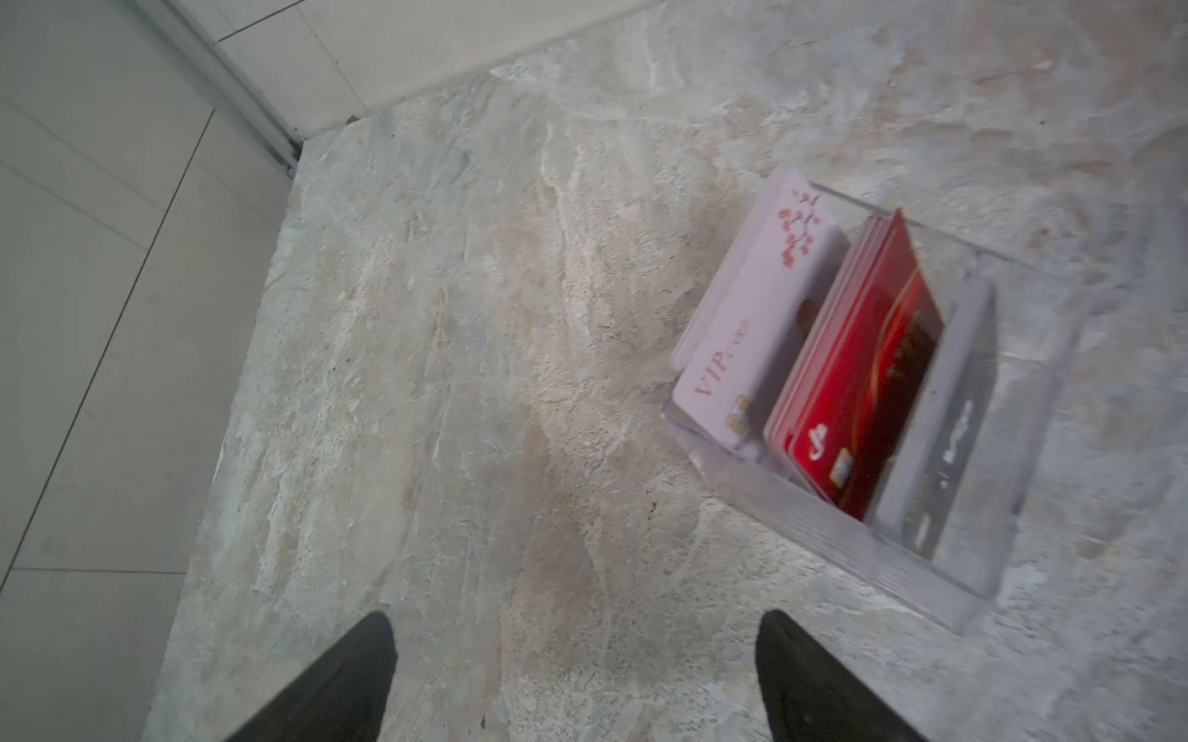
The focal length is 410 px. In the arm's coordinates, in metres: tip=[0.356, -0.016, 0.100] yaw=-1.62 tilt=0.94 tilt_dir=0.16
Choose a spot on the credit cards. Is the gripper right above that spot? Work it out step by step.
Credit cards: at (862, 359)
Spot straight below the gripper: (630, 622)
Offset right in the image ≈ 0.089 m
Offset up in the image ≈ 0.073 m
Image right, in the arm's axes = (cos(yaw), sin(yaw)) = (cos(-1.62), sin(-1.62)) = (-0.049, -0.999)
Image up, in the arm's axes = (-sin(yaw), cos(yaw)) = (0.999, -0.049)
Move = offset right × image right + offset up × image up = 0.089 × (-0.049, -0.999) + 0.073 × (0.999, -0.049) = (0.069, -0.092) m
New position = tip + move = (0.356, -0.016) + (0.069, -0.092) = (0.425, -0.108) m
Length of the move = √(0.069² + (-0.092)²) = 0.115 m
Lined up (within 0.02 m)? 0.115 ≥ 0.02, so no
